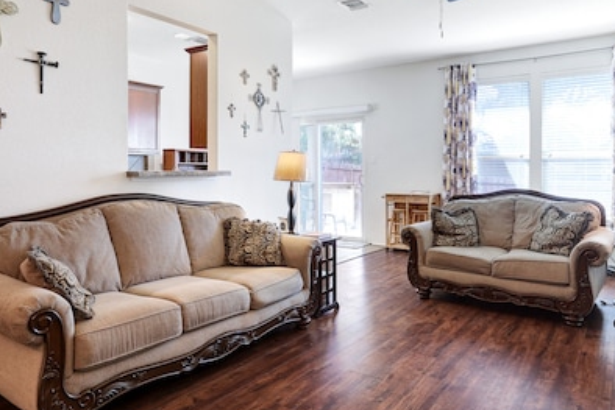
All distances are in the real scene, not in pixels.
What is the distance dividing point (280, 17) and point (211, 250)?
8.65 ft

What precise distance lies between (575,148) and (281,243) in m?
4.16

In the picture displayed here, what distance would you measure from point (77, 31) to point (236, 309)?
214 centimetres

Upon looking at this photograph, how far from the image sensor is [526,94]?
235 inches

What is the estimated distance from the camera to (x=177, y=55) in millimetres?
6322

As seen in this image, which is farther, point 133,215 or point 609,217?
point 609,217

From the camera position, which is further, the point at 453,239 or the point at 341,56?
the point at 341,56

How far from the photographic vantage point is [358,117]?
7.36m

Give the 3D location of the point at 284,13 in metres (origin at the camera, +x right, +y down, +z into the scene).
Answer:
(-0.24, -2.00, 4.60)

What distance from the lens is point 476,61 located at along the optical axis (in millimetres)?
6262

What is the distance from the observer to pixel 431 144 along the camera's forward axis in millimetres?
6687

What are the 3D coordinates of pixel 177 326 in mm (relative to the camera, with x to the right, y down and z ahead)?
(-712, 653, 2528)

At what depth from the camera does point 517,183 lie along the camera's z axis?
614cm

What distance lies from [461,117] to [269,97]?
297cm

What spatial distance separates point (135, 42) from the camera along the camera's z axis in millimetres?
5513

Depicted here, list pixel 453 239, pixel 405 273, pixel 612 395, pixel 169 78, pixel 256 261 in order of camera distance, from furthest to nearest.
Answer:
pixel 169 78
pixel 405 273
pixel 453 239
pixel 256 261
pixel 612 395

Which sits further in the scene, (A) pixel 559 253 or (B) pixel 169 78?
(B) pixel 169 78

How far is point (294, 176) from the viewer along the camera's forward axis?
13.0ft

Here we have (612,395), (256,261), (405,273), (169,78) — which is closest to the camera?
(612,395)

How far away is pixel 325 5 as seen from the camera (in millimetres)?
4352

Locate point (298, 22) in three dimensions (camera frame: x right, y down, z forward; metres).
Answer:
(-0.10, -2.01, 4.88)

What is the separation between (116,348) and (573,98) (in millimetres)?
5758

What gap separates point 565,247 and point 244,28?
345cm
